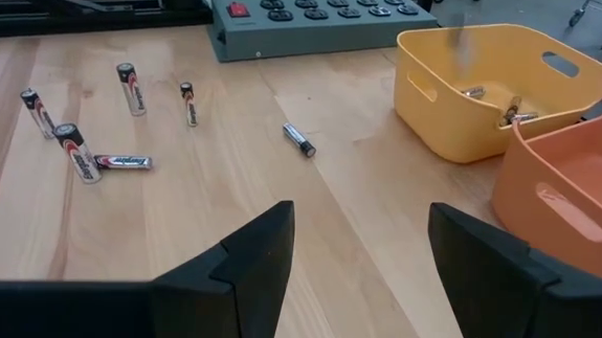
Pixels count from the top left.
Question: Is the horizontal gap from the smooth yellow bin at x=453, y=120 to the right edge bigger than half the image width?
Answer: No.

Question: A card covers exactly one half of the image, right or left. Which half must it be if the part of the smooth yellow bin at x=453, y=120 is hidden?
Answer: Right.

